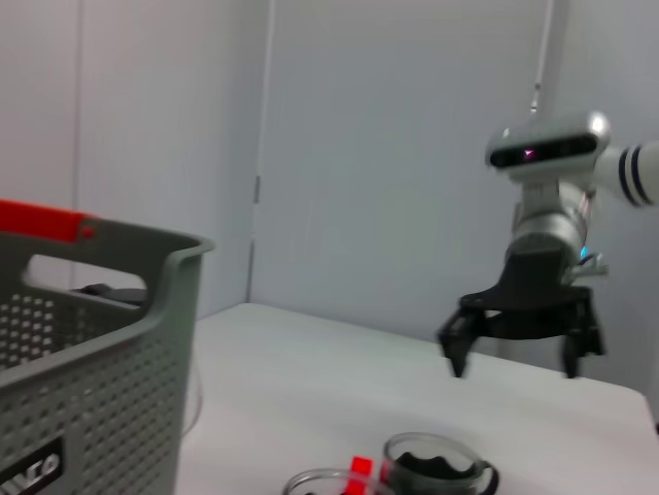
depth to point 124,455 (meters) ... 0.36
far object point 169,239 vs point 594,38 ... point 594,38
closer to viewer point 213,394 vs point 381,251 ... point 213,394
point 336,76 camera depth (meters) ... 0.94
camera depth of point 272,208 (meters) ... 1.00
point 169,239 → point 594,38 length (meters) ... 0.67
